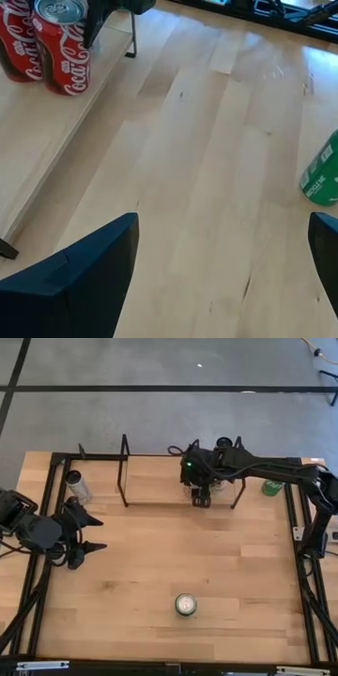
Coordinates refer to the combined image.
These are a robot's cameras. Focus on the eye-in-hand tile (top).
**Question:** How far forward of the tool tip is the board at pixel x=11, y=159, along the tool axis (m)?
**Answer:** Approx. 0.267 m

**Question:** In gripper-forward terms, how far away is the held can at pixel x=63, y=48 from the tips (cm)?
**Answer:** Approx. 29.7 cm

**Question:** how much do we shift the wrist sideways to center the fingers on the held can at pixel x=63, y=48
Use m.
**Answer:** 0.167 m left

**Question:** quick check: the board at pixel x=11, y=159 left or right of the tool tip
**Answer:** Left

